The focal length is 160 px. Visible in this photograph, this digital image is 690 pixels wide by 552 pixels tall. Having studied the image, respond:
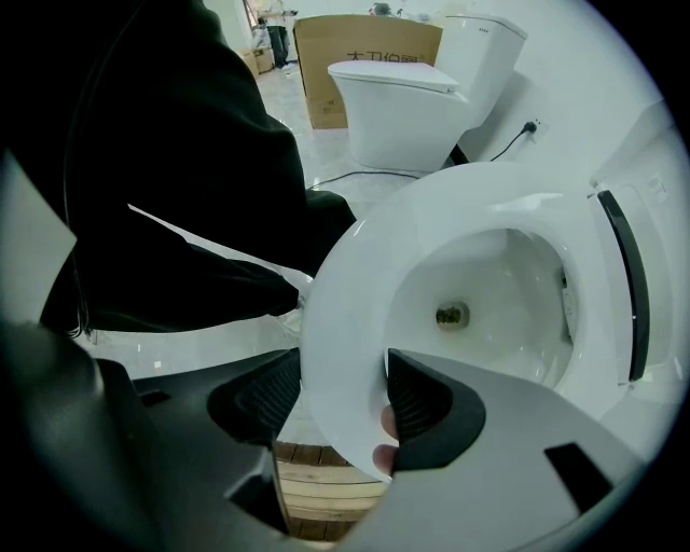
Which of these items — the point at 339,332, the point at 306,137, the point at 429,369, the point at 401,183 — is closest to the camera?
the point at 429,369

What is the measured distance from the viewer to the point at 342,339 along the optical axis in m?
0.086

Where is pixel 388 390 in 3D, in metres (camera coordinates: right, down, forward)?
(0.026, 0.070, 0.083)

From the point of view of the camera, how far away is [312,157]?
0.771 m

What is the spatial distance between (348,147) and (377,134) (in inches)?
12.39

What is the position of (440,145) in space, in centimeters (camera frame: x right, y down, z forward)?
(41.7, -56.6, 53.9)

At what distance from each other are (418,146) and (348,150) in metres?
0.392

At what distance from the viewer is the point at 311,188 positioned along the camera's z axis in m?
0.712

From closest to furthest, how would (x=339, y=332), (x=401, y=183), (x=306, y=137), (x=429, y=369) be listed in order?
(x=429, y=369)
(x=339, y=332)
(x=401, y=183)
(x=306, y=137)

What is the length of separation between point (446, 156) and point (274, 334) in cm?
106.4

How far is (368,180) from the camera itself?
0.715 meters

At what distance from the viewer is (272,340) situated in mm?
517

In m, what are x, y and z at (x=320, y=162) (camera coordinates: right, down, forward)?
(-0.131, -0.595, 0.759)

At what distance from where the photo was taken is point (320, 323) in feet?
0.286

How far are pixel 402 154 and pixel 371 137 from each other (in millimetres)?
170

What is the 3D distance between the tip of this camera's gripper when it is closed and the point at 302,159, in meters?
0.987

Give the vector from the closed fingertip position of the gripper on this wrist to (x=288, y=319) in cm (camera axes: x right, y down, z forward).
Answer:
(-17.6, 9.4, 39.0)

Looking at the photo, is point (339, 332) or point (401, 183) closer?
point (339, 332)

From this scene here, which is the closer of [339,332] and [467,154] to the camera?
[339,332]

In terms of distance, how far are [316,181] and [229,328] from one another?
2.470 ft

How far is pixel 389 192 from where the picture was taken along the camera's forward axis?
694 millimetres

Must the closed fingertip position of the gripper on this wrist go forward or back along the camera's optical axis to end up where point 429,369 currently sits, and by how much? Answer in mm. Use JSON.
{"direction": "back", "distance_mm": 43}

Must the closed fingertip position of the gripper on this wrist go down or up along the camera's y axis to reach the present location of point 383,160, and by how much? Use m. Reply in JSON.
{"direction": "up", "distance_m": 0.598}

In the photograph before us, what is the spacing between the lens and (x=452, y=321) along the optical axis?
1.202 ft

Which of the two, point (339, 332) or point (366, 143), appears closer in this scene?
point (339, 332)

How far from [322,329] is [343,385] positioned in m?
0.034

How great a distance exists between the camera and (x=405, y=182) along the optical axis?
2.320 feet
